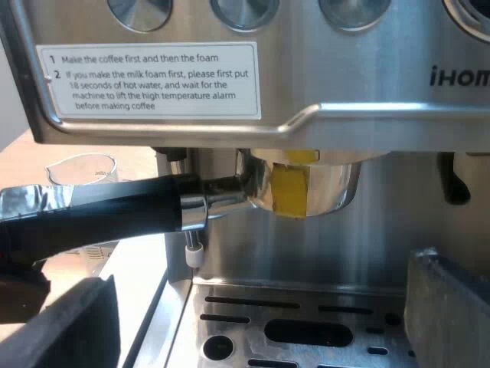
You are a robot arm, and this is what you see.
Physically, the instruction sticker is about 7 cm in length.
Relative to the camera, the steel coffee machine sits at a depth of 14 cm.
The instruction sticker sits 15 cm from the camera.
